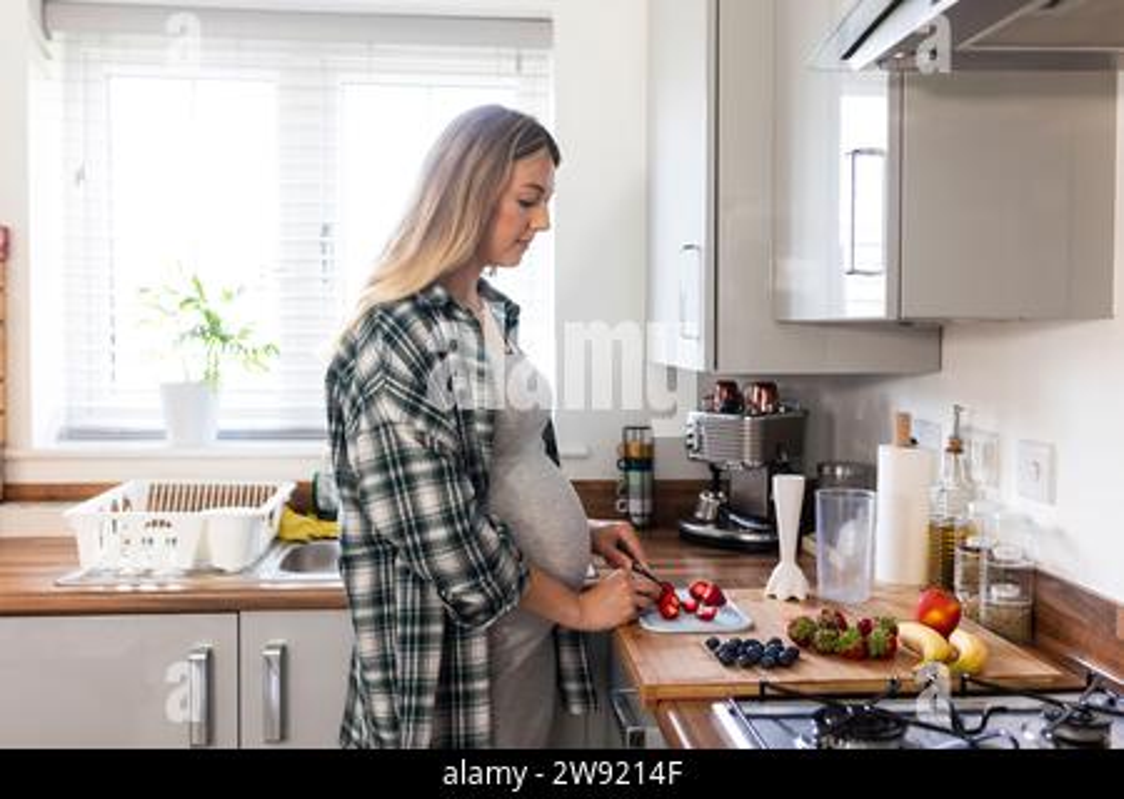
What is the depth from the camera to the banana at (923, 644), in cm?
147.0
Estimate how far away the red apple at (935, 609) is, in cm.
151.4
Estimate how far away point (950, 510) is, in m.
1.844
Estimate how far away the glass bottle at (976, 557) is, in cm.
172.9
